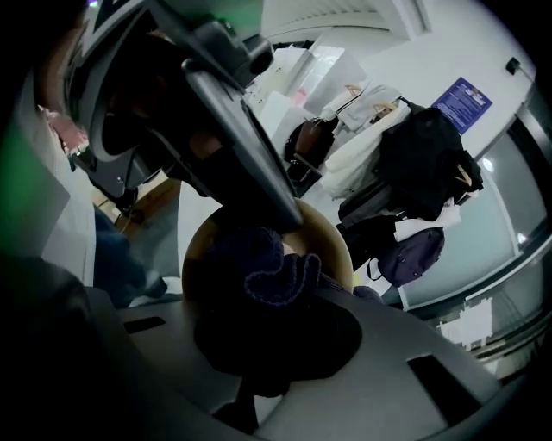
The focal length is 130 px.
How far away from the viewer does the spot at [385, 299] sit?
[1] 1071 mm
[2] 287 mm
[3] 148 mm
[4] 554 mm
[1]
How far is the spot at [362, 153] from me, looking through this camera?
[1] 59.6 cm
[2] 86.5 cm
[1]
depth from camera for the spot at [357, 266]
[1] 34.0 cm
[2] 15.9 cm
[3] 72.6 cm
[3]
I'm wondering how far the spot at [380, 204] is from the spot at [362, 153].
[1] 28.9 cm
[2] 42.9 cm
[1]
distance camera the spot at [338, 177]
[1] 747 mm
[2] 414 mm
[1]
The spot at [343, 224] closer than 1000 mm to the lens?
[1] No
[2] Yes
[2]
